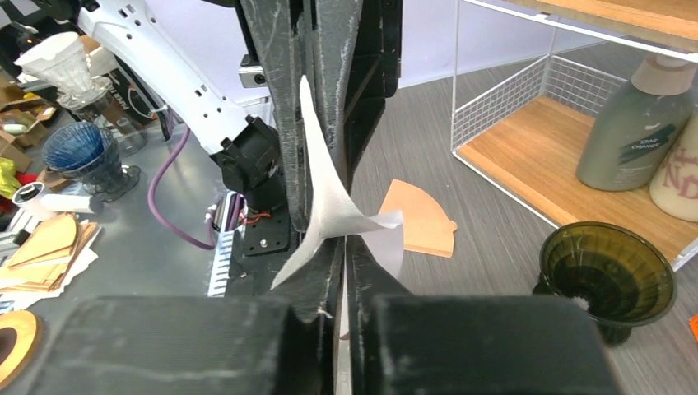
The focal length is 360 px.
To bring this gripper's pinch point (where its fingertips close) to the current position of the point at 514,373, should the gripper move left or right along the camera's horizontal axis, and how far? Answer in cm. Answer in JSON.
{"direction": "right", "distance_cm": 1.7}

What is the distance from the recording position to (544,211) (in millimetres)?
455

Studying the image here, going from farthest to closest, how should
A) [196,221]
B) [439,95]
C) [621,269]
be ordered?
1. [439,95]
2. [196,221]
3. [621,269]

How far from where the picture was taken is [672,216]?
0.411m

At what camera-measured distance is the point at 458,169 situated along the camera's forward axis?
54.1cm

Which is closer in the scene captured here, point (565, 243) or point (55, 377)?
point (55, 377)

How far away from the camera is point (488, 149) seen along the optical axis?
541mm

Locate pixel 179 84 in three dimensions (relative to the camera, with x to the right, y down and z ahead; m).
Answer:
(-0.199, -0.133, 0.410)

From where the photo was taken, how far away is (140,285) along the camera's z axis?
20.82 inches

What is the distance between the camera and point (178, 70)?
1.335 ft

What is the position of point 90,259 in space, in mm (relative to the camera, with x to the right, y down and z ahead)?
(-430, 100, 580)

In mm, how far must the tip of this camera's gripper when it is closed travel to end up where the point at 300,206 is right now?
37

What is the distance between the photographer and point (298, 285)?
8.7 centimetres

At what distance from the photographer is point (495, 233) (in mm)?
461

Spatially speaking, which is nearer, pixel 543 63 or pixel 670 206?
pixel 670 206

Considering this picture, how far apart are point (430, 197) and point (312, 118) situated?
1.404ft

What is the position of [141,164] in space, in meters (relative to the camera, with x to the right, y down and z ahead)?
(-0.434, -0.071, 0.731)

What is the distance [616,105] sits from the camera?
0.377m

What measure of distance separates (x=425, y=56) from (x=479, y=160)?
29.5 centimetres

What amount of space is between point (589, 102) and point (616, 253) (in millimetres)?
296

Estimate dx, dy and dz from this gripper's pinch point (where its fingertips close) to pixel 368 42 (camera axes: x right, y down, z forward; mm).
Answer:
(10, -83, 2)

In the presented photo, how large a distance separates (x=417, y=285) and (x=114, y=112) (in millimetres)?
688

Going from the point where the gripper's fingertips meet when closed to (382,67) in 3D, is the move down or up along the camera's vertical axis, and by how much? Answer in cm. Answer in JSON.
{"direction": "up", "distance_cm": 7.6}

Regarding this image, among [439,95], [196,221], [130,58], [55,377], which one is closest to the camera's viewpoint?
[55,377]

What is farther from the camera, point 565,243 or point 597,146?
point 597,146

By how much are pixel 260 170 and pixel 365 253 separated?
383 mm

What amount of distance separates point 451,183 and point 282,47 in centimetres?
44.8
